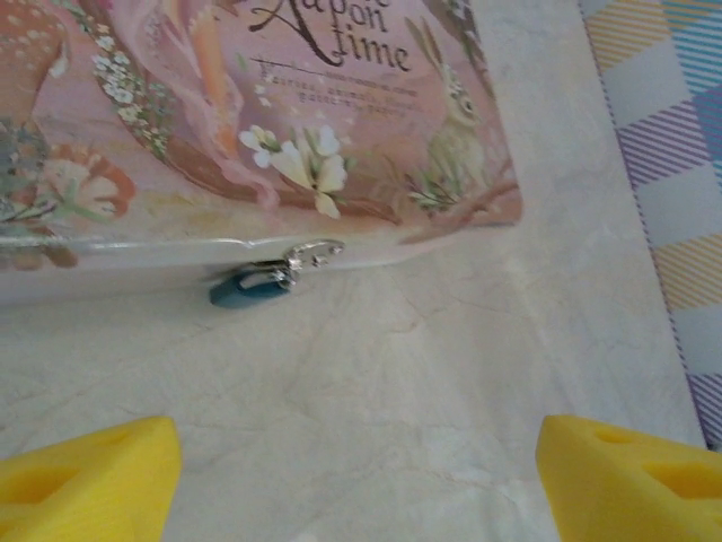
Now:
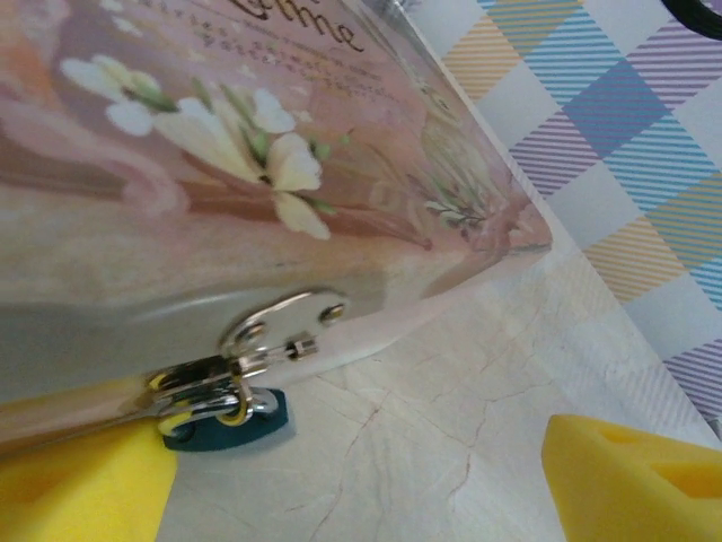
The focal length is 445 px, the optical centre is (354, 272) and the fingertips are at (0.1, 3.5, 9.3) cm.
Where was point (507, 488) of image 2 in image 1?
[439, 354]
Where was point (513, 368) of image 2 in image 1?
[496, 292]
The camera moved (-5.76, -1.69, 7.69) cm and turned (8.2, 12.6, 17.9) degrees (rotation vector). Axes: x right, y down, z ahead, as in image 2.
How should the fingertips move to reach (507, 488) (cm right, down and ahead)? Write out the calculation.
In image 1: (439, 354)
Lens distortion: small
With the camera's turn undone = (439, 354) rotated by (-8.2, -12.6, -17.9) degrees = (374, 403)
Parallax in x = 374 − 507 = -133 px
Pixels from centre = 374 − 354 = 20 px
Depth = (focal length × move right − pixels from centre × move ahead) ÷ parallax = (445 × (-5.76) − 20 × 7.69) ÷ (-133) = (-2563.2 − 153.8) ÷ (-133) = -2717 ÷ (-133) = 20.4 cm
Right of the camera = (x − centre x) × depth ÷ focal length = (507 − 354) × 20.4 ÷ 445 = 7.0 cm
Down from the camera = (y − centre y) × depth ÷ focal length = (488 − 272) × 20.4 ÷ 445 = 9.9 cm
Offset = (right, down, depth) − fingertips = (7.0, 9.9, 20.4) − (0.1, 3.5, 9.3) = (6.9, 6.4, 11.1) cm
Between the fingers? no
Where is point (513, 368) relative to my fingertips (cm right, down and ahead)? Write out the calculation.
In image 1: (496, 292)
Lens distortion: small
With the camera's turn undone = (496, 292) rotated by (-8.2, -12.6, -17.9) degrees = (405, 325)
Parallax in x = 405 − 513 = -108 px
Pixels from centre = 405 − 354 = 51 px
Depth = (focal length × move right − pixels from centre × move ahead) ÷ parallax = (445 × (-5.76) − 51 × 7.69) ÷ (-108) = (-2563.2 − 392.19) ÷ (-108) = -2955.39 ÷ (-108) = 27.4 cm
Right of the camera = (x − centre x) × depth ÷ focal length = (513 − 354) × 27.4 ÷ 445 = 9.8 cm
Down from the camera = (y − centre y) × depth ÷ focal length = (368 − 272) × 27.4 ÷ 445 = 5.9 cm
Offset = (right, down, depth) − fingertips = (9.8, 5.9, 27.4) − (0.1, 3.5, 9.3) = (9.7, 2.4, 18.1) cm
Between the fingers? no
